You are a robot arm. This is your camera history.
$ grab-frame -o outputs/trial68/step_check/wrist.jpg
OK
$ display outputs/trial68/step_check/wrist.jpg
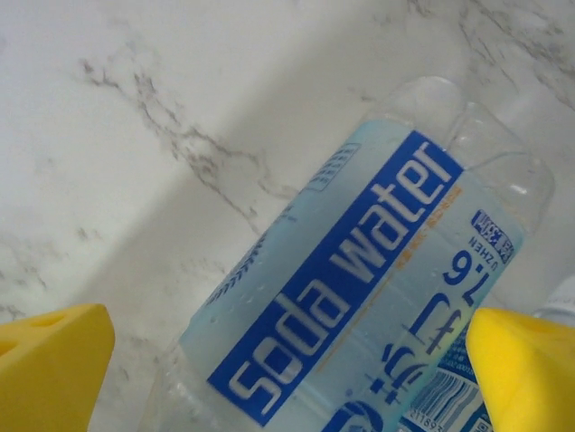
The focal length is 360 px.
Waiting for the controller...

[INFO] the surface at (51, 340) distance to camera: 2.9 inches
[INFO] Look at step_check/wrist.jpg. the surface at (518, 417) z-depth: 3.0 inches
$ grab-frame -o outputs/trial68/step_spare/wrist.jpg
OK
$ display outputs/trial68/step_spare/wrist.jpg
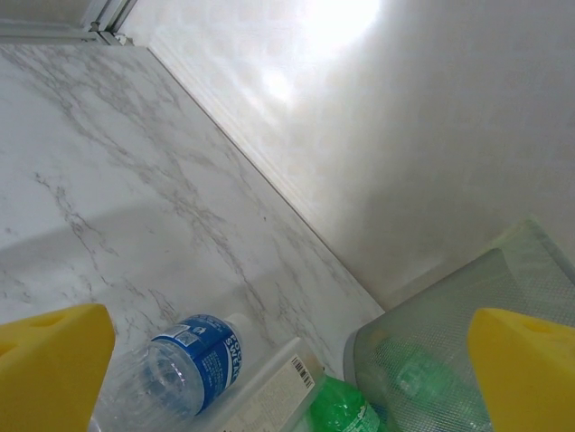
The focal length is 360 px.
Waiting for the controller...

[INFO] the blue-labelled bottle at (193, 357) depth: 9.5 inches
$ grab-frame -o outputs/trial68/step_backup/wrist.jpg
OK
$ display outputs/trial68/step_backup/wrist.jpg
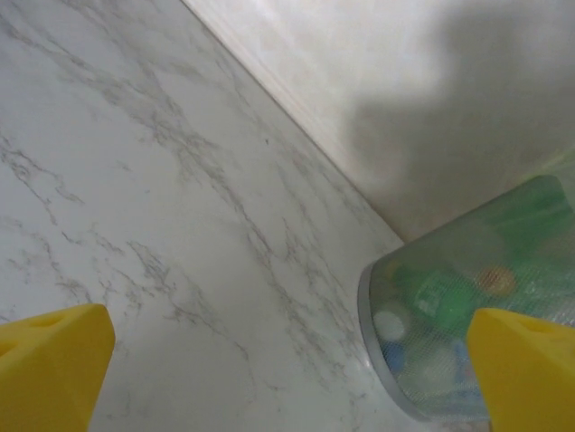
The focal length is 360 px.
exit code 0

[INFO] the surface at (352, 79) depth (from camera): 18.9 inches
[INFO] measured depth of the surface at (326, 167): 21.3 inches
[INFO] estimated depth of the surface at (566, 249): 11.3 inches
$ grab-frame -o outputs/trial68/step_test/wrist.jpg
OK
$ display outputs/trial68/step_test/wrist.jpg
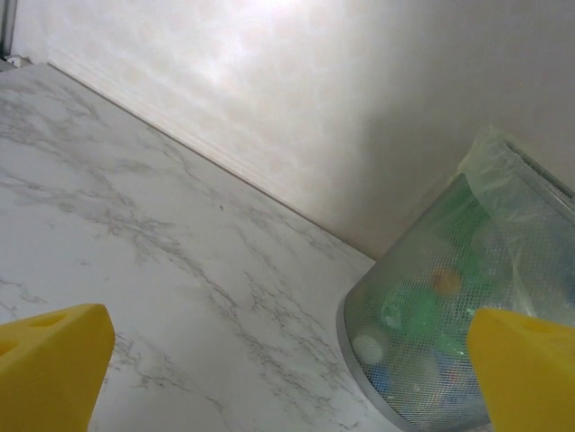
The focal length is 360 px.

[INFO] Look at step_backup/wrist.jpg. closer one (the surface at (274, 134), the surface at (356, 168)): the surface at (274, 134)
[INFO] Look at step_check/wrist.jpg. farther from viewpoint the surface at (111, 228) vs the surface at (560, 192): the surface at (560, 192)
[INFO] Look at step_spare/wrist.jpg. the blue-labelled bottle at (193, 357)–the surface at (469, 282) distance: 12.7 inches
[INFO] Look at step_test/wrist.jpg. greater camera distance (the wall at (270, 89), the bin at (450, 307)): the wall
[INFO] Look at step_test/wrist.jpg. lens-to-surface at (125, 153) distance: 18.6 inches
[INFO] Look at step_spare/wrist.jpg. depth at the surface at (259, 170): 24.3 inches
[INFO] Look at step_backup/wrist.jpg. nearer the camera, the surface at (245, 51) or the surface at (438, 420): the surface at (438, 420)
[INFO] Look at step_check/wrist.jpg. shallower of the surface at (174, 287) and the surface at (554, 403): the surface at (554, 403)
